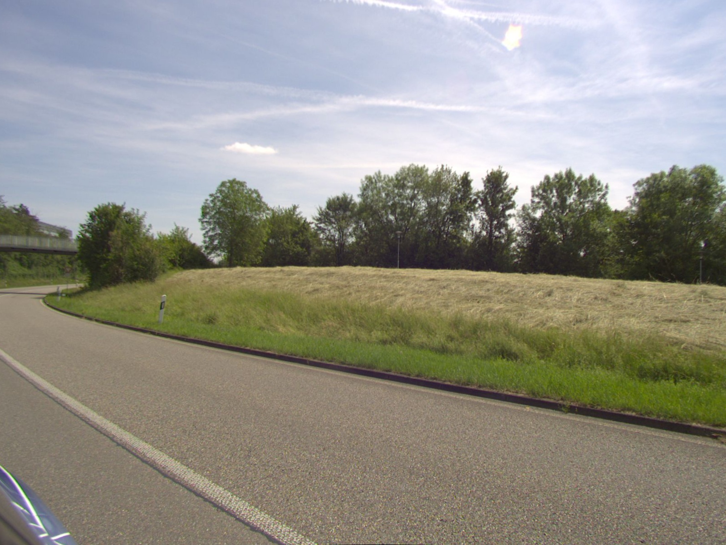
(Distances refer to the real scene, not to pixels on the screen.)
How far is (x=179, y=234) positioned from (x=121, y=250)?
11.0m

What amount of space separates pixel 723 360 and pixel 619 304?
429 centimetres

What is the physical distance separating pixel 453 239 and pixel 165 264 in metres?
27.9

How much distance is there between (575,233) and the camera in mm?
38409

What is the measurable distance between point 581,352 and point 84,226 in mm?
52534

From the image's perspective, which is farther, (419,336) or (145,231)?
(145,231)

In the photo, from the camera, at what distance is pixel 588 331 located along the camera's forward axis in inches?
370

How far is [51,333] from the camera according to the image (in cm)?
1446

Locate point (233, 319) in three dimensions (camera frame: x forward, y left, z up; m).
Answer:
(15.87, 4.48, -1.56)

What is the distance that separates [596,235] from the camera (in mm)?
36732

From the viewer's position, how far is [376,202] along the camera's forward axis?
150 feet

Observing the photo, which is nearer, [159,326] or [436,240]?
[159,326]

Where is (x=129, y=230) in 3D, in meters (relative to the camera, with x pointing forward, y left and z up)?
(43.88, 22.05, 3.90)

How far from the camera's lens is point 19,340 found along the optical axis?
12535 millimetres

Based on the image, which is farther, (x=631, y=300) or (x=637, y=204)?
(x=637, y=204)

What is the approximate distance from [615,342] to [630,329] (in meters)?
1.97

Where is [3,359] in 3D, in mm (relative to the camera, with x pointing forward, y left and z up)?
(9115, 6975, -1645)

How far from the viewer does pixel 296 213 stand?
7150cm

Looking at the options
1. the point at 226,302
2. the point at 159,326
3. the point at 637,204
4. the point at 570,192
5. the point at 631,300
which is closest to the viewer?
the point at 631,300

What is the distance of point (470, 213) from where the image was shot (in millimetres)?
44591

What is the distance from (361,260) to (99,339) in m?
41.9

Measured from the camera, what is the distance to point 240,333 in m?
11.7

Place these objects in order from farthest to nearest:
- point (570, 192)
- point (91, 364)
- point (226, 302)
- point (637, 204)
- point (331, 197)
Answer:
point (331, 197)
point (570, 192)
point (637, 204)
point (226, 302)
point (91, 364)
